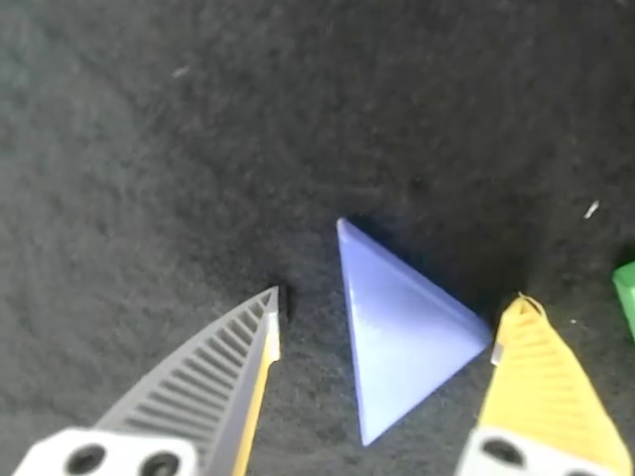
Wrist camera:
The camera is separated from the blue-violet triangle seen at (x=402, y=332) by 11.2 centimeters.
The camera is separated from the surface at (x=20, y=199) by 10.8 centimeters.
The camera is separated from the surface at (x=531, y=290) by 11.0 centimeters.
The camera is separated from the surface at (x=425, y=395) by 11.9 centimeters.
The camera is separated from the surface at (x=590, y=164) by 9.7 centimeters.
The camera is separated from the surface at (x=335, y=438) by 13.3 centimeters.
